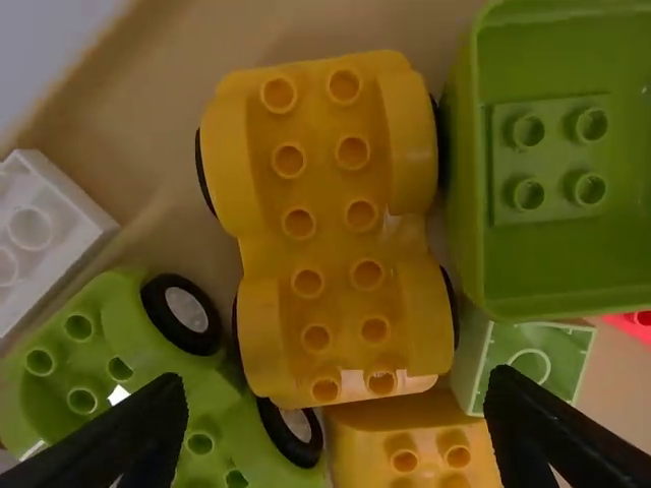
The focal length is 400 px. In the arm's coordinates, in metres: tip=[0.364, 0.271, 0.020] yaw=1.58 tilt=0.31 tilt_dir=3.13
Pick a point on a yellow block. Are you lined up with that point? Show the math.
Yellow block: pixel (417, 447)
Spot straight below the gripper: (335, 366)
Gap right in the picture ≈ 0.026 m
Gap up in the picture ≈ -0.032 m
Picture right, in the arm's axes = (cos(yaw), sin(yaw)) = (cos(1.58), sin(1.58)) = (-0.009, 1.000)
Picture up, in the arm's axes = (-sin(yaw), cos(yaw)) = (-1.000, -0.009)
Move = gap right × picture right + gap up × picture up = 0.026 × (-0.009, 1.000) + (-0.032) × (-1.000, -0.009) = (0.032, 0.026) m
Goal = tip + move = (0.364, 0.271) + (0.032, 0.026) = (0.396, 0.297) m
Length of the move = √(0.032² + 0.026²) = 0.041 m
Lined up (within 0.02 m)? 0.041 ≥ 0.02, so no
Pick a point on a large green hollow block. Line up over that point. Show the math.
Large green hollow block: pixel (554, 255)
Spot straight below the gripper: (335, 366)
Gap right in the picture ≈ 0.055 m
Gap up in the picture ≈ 0.031 m
Picture right, in the arm's axes = (cos(yaw), sin(yaw)) = (cos(1.58), sin(1.58)) = (-0.009, 1.000)
Picture up, in the arm's axes = (-sin(yaw), cos(yaw)) = (-1.000, -0.009)
Move = gap right × picture right + gap up × picture up = 0.055 × (-0.009, 1.000) + 0.031 × (-1.000, -0.009) = (-0.031, 0.055) m
Goal = tip + move = (0.364, 0.271) + (-0.031, 0.055) = (0.333, 0.326) m
Length of the move = √((-0.031)² + 0.055²) = 0.063 m
Lined up already (within 0.02 m)? 0.063 ≥ 0.02, so no
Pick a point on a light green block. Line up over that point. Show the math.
Light green block: pixel (524, 360)
Spot straight below the gripper: (335, 366)
Gap right in the picture ≈ 0.057 m
Gap up in the picture ≈ -0.004 m
Picture right, in the arm's axes = (cos(yaw), sin(yaw)) = (cos(1.58), sin(1.58)) = (-0.009, 1.000)
Picture up, in the arm's axes = (-sin(yaw), cos(yaw)) = (-1.000, -0.009)
Move = gap right × picture right + gap up × picture up = 0.057 × (-0.009, 1.000) + (-0.004) × (-1.000, -0.009) = (0.003, 0.057) m
Goal = tip + move = (0.364, 0.271) + (0.003, 0.057) = (0.367, 0.328) m
Length of the move = √(0.003² + 0.057²) = 0.057 m
Lined up already (within 0.02 m)? 0.057 ≥ 0.02, so no
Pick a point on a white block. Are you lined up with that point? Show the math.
White block: pixel (46, 229)
Spot straight below the gripper: (335, 366)
Gap right in the picture ≈ -0.087 m
Gap up in the picture ≈ 0.038 m
Picture right, in the arm's axes = (cos(yaw), sin(yaw)) = (cos(1.58), sin(1.58)) = (-0.009, 1.000)
Picture up, in the arm's axes = (-sin(yaw), cos(yaw)) = (-1.000, -0.009)
Move = gap right × picture right + gap up × picture up = -0.087 × (-0.009, 1.000) + 0.038 × (-1.000, -0.009) = (-0.037, -0.087) m
Goal = tip + move = (0.364, 0.271) + (-0.037, -0.087) = (0.327, 0.184) m
Length of the move = √((-0.037)² + (-0.087)²) = 0.095 m
Lined up (within 0.02 m)? 0.095 ≥ 0.02, so no
